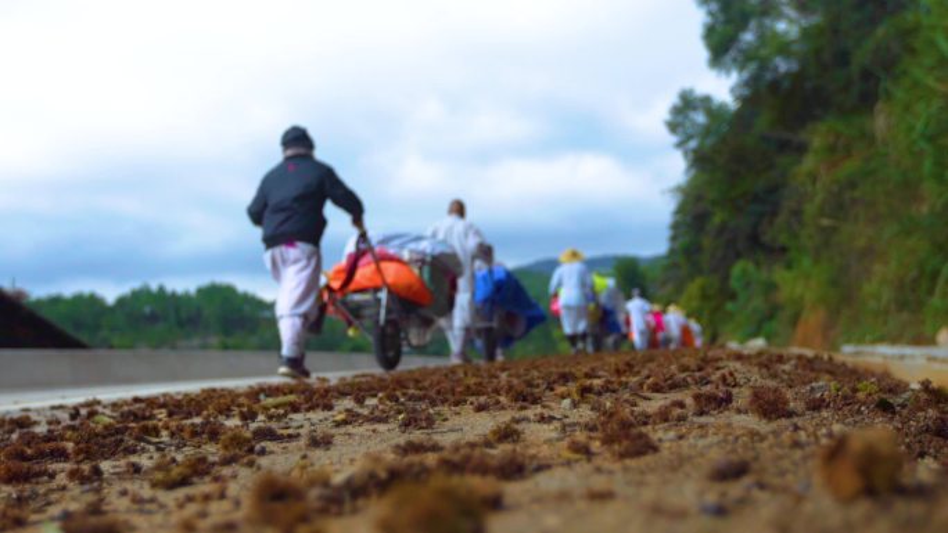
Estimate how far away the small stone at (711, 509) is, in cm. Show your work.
Opposite edges: (699, 509), (727, 509)
Physical size ≈ 4.8 cm
Size in the image = 727 - 699 = 28 px
Focal length ≈ 1060 px
Depth = focal length * physical size / size in the image = 1060 * 4.8 / 28 = 181.7 cm
